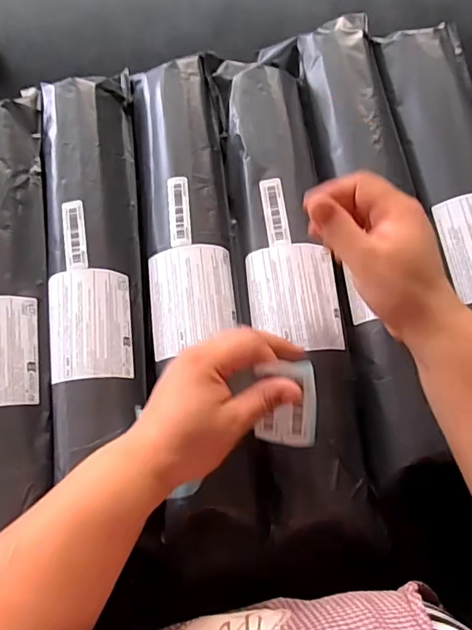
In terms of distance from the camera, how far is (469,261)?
451 mm

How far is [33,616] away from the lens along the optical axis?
0.288m

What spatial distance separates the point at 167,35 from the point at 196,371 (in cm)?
47.9

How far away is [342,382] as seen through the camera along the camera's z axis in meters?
0.438

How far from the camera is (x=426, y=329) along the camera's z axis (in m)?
0.338

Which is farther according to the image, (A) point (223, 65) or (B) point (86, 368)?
(A) point (223, 65)

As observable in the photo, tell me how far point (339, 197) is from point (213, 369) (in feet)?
0.512

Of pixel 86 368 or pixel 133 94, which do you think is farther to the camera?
pixel 133 94

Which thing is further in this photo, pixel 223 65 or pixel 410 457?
pixel 223 65

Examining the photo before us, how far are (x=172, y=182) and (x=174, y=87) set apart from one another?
0.109 meters

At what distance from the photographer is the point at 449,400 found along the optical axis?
347 mm

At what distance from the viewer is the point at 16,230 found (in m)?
0.481

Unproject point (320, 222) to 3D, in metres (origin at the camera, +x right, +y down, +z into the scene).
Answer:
(0.059, -0.065, 0.348)

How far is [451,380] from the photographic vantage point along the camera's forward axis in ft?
1.119

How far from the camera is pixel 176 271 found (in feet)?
1.487

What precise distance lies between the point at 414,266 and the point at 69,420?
30.1 cm

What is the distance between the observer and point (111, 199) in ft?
1.611

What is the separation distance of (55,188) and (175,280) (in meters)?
0.158

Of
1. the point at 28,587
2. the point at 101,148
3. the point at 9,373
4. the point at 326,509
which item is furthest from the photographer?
the point at 101,148

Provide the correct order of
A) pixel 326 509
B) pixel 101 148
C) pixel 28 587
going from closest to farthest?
pixel 28 587 → pixel 326 509 → pixel 101 148

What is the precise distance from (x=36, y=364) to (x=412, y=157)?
0.413 meters

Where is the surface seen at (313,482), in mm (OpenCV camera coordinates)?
(63, 136, 405)

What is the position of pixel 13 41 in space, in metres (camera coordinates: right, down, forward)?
(-0.275, -0.338, 0.617)
